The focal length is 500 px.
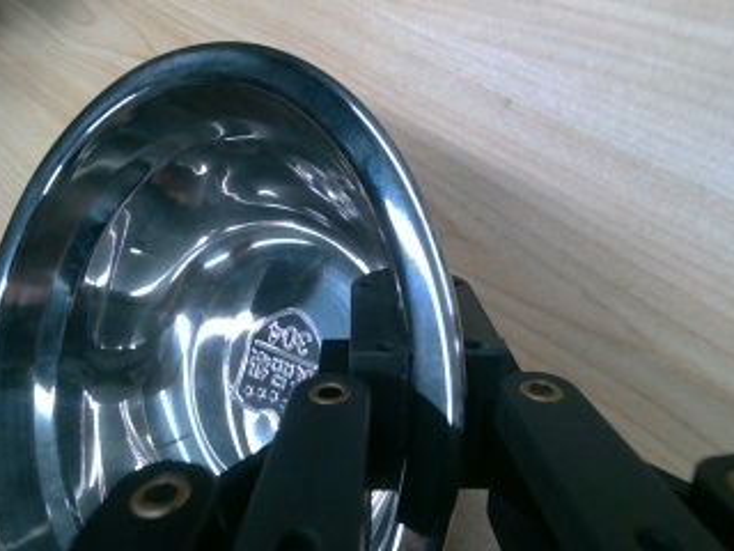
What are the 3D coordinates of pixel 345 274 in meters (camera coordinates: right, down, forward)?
(-0.006, 0.000, 0.134)

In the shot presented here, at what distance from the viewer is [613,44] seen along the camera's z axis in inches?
5.06

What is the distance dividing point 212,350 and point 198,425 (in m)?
0.024

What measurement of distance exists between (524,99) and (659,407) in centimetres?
8.3

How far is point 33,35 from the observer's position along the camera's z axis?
0.228 m

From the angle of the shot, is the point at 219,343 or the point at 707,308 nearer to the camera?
the point at 707,308

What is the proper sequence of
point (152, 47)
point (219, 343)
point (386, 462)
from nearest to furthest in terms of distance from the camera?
point (386, 462) → point (219, 343) → point (152, 47)

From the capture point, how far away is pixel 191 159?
0.139m

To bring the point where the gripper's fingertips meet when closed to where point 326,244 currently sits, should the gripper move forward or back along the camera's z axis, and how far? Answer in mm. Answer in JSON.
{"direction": "forward", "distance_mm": 25}

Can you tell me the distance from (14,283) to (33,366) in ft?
0.086

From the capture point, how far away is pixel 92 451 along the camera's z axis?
0.153 meters

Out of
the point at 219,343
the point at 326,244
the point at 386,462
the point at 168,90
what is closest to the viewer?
the point at 386,462

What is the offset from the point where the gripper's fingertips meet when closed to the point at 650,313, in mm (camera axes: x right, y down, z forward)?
(55, 2, 0)

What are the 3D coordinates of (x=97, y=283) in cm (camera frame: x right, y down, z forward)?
(-8.7, 0.3, 16.1)

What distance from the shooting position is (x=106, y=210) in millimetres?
152

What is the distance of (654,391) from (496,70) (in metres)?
0.092

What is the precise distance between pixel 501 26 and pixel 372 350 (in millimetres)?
112

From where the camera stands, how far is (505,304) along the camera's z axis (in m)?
0.125

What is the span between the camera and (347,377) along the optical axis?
74 mm

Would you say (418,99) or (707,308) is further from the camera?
(418,99)

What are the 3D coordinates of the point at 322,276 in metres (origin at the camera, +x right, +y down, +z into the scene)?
(-0.012, 0.000, 0.139)

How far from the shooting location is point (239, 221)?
0.501 ft

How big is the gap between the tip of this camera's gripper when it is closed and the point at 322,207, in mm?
37

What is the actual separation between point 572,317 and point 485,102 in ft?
0.208

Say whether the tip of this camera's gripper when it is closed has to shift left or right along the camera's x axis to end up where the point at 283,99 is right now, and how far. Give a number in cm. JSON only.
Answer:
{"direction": "left", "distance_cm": 2.4}

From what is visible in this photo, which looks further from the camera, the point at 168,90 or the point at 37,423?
the point at 37,423

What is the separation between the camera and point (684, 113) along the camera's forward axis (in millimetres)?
119
